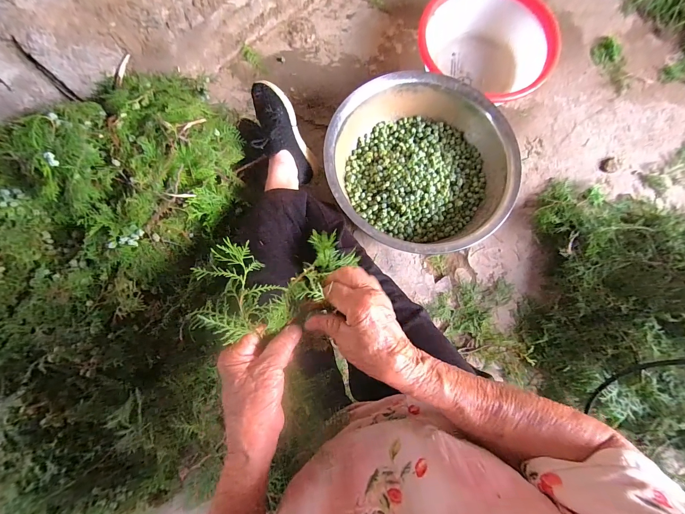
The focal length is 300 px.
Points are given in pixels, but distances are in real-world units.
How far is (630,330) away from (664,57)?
2.889 feet

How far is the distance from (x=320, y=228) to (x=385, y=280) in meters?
0.17

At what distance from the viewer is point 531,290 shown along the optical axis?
2.575 ft

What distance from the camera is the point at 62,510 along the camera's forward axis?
1.934 feet

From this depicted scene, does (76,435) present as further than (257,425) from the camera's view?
Yes

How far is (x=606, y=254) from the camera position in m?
0.71

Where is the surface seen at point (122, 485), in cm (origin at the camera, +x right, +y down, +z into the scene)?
(-46.3, 48.2, 62.8)

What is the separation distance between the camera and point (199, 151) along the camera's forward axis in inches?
24.30

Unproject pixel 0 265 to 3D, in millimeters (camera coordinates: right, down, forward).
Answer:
(-652, 16, 569)

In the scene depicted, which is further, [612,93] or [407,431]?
[612,93]

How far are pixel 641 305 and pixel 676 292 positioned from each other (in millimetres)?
62

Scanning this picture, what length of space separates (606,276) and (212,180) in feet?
3.07

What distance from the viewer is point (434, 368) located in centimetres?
28.4

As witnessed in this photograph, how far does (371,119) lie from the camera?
79.9 cm

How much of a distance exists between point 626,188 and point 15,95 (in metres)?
1.52

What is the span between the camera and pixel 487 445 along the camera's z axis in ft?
0.89

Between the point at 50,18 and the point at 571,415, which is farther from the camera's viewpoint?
the point at 50,18

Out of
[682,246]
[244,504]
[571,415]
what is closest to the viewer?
[244,504]

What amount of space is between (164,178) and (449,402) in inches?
24.33

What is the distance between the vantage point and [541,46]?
0.88m

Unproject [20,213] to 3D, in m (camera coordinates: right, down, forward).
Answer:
(-0.639, -0.086, 0.592)

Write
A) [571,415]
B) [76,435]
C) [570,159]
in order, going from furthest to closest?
1. [570,159]
2. [76,435]
3. [571,415]

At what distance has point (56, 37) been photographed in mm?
597
